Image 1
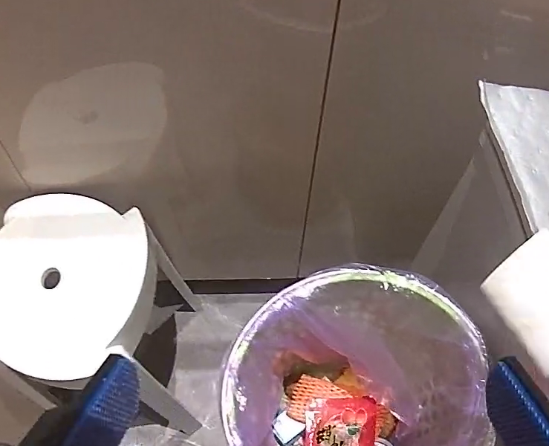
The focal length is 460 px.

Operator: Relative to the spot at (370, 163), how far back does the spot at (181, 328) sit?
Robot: 0.358 m
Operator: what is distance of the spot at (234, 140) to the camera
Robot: 0.587 m
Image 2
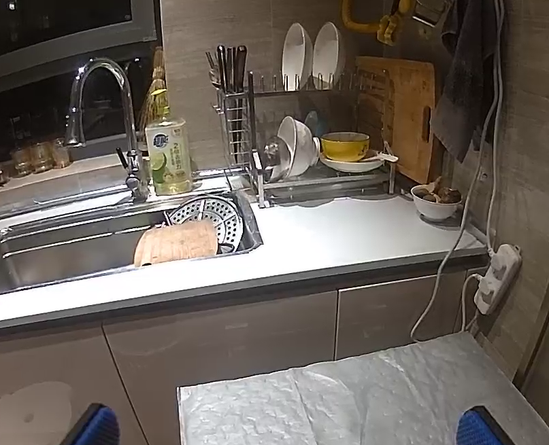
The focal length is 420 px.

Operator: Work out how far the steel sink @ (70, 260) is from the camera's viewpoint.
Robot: 1.111 m
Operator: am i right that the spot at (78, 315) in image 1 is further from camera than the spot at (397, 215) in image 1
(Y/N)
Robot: N
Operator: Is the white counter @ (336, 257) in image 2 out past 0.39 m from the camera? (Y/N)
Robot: Y
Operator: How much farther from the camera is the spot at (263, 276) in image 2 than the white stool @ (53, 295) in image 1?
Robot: 0.161 m
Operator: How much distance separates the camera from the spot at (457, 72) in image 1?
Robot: 0.484 m
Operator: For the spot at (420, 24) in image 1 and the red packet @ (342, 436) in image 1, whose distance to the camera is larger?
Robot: the red packet @ (342, 436) in image 1
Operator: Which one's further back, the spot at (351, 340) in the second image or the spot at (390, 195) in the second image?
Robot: the spot at (390, 195) in the second image
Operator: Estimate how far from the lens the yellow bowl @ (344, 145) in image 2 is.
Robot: 1.012 m
